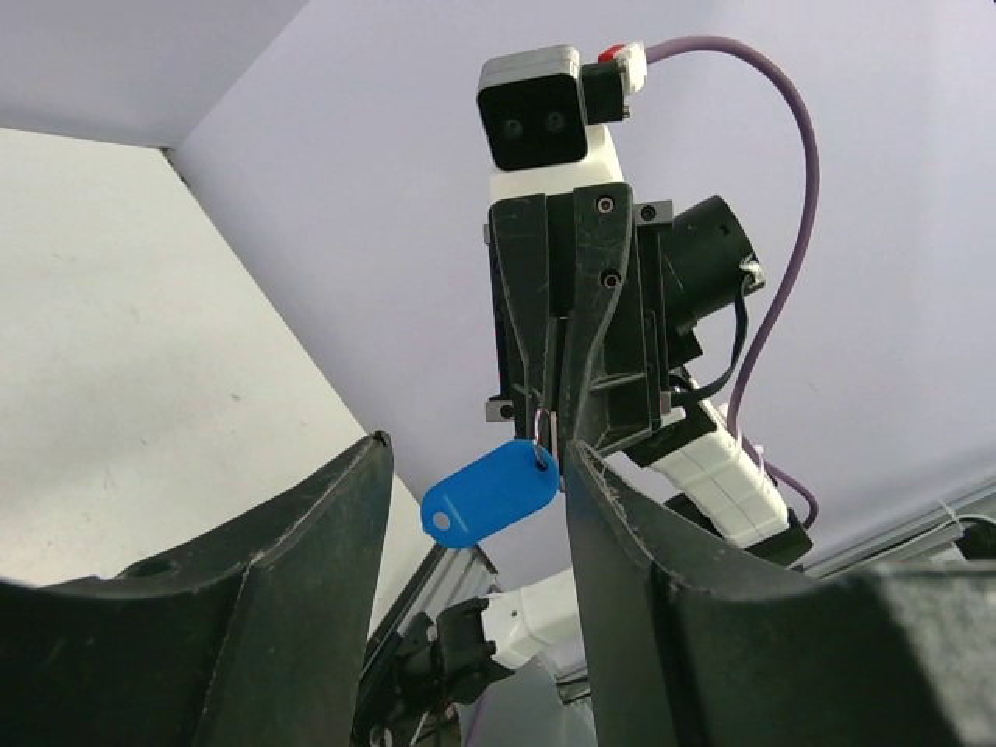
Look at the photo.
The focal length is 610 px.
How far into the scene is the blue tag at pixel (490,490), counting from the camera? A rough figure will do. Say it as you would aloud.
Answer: seventeen centimetres
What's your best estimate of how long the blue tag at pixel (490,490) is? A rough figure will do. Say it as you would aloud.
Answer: four centimetres
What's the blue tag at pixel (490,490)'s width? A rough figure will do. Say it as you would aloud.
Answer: two centimetres
